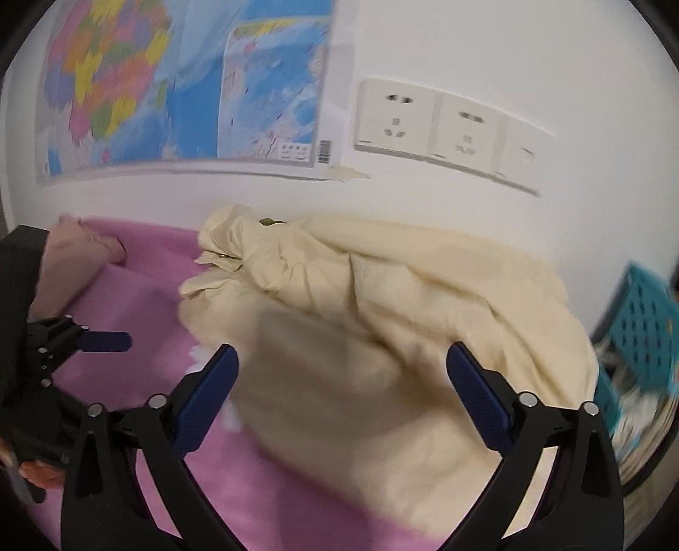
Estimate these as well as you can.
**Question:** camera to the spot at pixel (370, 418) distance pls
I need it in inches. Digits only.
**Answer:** 6.5

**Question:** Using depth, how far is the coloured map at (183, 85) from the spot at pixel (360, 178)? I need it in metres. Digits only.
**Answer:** 0.277

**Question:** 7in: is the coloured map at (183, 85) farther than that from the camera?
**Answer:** yes

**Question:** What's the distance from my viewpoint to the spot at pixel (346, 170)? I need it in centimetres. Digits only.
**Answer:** 30.6

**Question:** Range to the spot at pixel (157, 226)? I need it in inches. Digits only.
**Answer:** 13.7

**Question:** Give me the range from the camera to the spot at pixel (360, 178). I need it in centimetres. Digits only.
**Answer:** 31.0

